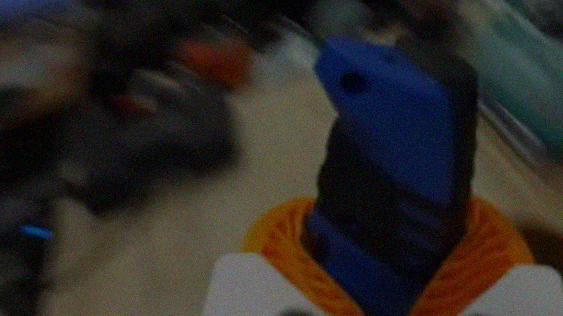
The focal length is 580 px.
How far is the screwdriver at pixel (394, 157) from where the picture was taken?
Approx. 0.155 meters.
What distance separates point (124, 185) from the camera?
Approx. 0.860 meters.
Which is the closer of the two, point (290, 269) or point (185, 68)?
Point (290, 269).
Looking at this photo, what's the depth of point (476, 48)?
Approx. 0.758 meters.
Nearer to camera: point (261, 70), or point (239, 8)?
Point (261, 70).
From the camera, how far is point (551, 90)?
Approx. 0.612 meters.
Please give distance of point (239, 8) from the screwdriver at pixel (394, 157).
Approx. 2.896 meters.
